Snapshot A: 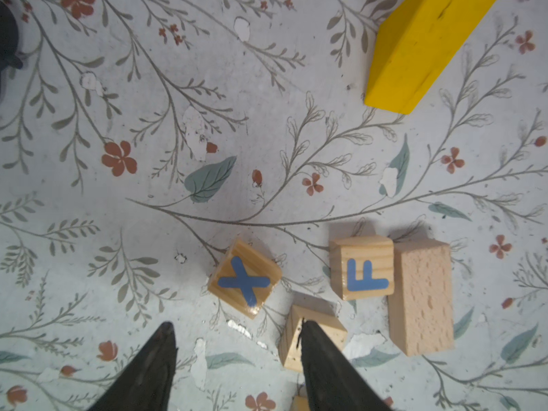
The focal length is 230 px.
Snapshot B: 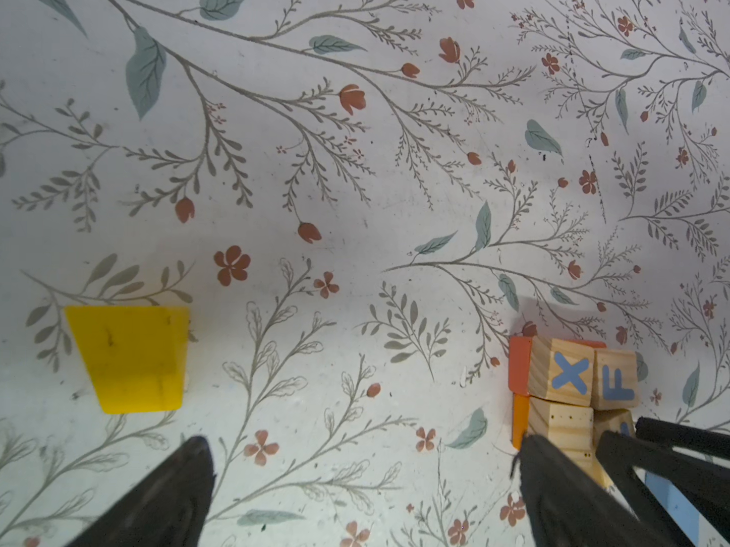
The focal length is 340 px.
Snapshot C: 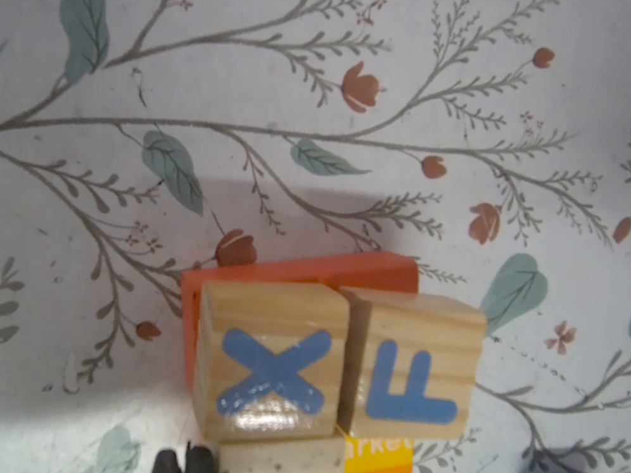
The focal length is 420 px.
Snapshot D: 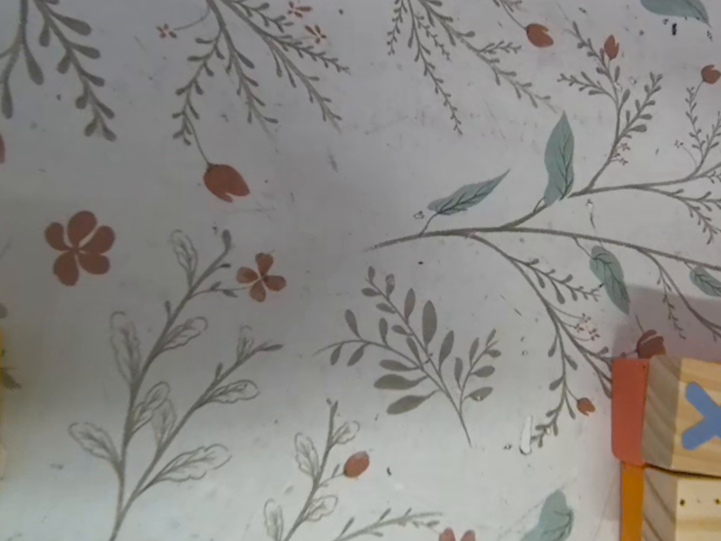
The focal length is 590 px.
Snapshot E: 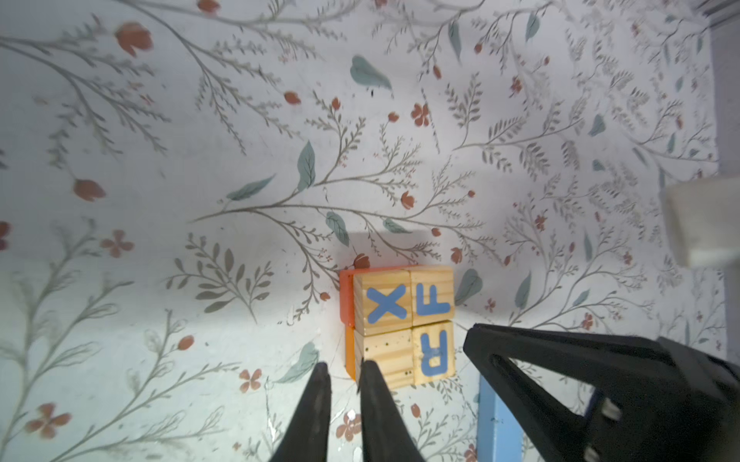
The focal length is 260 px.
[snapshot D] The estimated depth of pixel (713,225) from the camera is 8 in.
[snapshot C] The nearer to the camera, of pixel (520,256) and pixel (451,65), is pixel (451,65).
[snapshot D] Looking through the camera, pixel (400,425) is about 7 in away.
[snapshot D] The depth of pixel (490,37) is 7 in.
